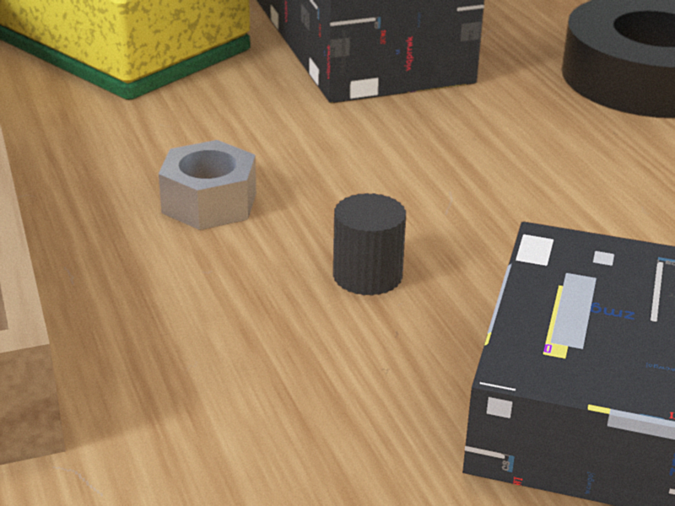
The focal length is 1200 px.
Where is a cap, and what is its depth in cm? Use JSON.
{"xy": [369, 244], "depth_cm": 30.9}
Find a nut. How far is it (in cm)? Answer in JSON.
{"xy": [207, 195], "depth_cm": 33.8}
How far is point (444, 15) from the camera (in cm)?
40.5
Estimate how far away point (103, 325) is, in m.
0.306
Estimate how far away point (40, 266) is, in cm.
32.7
